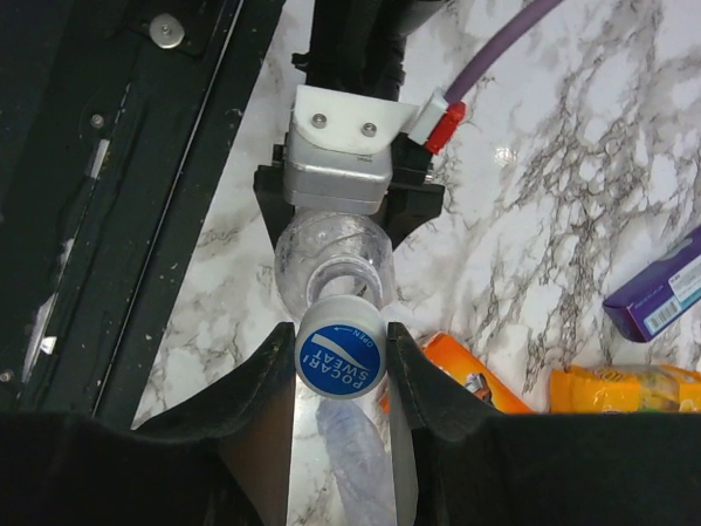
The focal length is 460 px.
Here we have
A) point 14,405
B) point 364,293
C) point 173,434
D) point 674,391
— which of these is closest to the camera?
point 173,434

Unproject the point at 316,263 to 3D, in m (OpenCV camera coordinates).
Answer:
(-0.014, 0.000, 0.194)

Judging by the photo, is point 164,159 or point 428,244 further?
point 428,244

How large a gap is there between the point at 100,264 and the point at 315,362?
0.36 m

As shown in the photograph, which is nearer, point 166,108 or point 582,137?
point 166,108

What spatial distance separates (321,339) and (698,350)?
1.948 feet

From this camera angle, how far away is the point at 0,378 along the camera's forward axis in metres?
0.41

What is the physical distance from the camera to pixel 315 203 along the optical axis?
0.19 metres

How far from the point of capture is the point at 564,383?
0.47 m

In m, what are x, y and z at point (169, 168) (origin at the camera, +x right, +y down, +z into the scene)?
(-0.168, -0.088, 0.432)

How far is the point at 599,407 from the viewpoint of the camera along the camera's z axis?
17.50 inches

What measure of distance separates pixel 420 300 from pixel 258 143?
224 millimetres

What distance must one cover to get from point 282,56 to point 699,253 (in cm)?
48.4

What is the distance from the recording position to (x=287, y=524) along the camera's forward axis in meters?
0.10

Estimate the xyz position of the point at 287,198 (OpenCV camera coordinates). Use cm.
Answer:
(-2.5, -2.6, 18.7)

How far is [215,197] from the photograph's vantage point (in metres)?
0.44

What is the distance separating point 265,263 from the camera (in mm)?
447

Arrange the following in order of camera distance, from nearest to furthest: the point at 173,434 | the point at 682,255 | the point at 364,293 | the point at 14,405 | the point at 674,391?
the point at 173,434 < the point at 364,293 < the point at 14,405 < the point at 674,391 < the point at 682,255

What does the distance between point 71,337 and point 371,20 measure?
38.3 centimetres

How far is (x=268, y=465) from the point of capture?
0.08 meters

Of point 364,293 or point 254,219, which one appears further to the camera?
point 254,219

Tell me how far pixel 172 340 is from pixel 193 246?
0.297 ft

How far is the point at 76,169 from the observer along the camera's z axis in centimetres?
41.4
